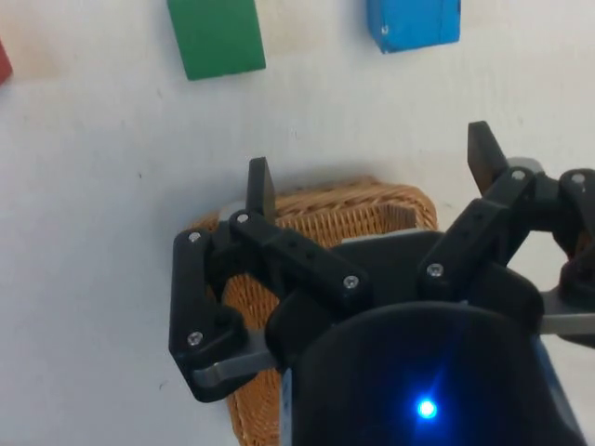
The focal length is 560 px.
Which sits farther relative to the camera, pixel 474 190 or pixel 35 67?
pixel 474 190

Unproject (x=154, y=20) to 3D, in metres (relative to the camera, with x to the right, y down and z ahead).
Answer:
(-0.096, -0.141, 0.379)

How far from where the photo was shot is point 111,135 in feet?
1.39

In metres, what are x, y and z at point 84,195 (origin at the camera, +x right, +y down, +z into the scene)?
(-0.170, -0.030, 0.449)

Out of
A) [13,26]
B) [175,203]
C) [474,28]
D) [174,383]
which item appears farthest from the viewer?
[174,383]

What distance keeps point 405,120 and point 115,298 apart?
297mm

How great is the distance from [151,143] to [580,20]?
32.4 centimetres

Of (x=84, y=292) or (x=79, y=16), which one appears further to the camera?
(x=84, y=292)

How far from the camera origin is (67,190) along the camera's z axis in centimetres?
44.5

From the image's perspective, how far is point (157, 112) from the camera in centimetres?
41.6

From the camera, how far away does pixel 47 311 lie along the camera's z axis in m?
0.51

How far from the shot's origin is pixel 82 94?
403mm

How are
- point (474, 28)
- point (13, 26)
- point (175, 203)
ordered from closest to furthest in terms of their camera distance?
point (13, 26) < point (474, 28) < point (175, 203)

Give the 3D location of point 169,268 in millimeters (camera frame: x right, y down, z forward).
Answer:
(-114, 31, 498)

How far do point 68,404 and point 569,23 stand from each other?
568 mm

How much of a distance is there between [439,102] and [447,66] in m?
0.03

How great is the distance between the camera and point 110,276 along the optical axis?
496 millimetres

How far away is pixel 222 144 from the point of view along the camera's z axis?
435mm

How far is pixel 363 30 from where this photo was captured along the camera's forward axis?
1.298 ft

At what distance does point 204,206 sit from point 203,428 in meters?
0.29

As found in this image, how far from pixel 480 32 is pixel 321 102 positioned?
12.2 cm

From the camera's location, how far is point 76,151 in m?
0.43

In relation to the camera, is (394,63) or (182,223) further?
(182,223)
